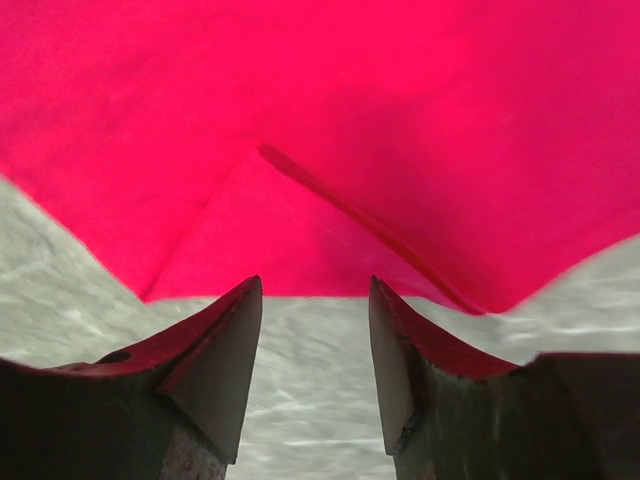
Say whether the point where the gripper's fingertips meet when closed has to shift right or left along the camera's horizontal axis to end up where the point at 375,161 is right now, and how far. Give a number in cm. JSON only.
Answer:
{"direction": "right", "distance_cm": 2.8}

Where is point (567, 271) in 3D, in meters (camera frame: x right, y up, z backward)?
(0.142, -0.020, -0.232)

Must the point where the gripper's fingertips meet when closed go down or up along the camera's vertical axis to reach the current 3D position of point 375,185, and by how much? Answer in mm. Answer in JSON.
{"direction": "up", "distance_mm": 44}

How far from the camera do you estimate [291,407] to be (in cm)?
27.5

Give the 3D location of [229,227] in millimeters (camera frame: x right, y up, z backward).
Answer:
(-49, 5, -197)

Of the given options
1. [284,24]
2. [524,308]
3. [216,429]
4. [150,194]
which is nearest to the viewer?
[216,429]

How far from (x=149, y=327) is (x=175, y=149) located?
111 millimetres

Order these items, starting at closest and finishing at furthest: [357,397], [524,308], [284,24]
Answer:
[284,24], [524,308], [357,397]

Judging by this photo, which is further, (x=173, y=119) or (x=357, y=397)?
(x=357, y=397)

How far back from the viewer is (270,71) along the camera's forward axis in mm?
162

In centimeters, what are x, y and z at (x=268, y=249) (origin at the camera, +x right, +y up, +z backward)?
(-3.1, -0.6, -20.5)

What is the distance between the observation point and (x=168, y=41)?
153 millimetres

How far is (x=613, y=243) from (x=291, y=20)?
0.686 ft

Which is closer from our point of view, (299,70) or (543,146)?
(299,70)

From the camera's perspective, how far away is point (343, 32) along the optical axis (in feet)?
0.514

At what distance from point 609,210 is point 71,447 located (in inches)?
9.72

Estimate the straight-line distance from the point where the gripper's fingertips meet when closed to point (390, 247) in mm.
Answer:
73

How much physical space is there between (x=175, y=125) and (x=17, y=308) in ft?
0.468

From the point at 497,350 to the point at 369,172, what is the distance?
0.160 metres

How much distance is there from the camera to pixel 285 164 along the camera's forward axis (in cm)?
18.3

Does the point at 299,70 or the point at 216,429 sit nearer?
the point at 216,429

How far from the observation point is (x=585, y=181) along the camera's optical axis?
7.82 inches

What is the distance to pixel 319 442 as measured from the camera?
30.0cm

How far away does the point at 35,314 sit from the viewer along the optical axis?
0.216 metres

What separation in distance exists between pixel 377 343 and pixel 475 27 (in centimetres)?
13.2

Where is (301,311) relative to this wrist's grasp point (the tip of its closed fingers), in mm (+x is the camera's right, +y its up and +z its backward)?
(-10, -24, -81)

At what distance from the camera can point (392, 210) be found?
19.9 cm
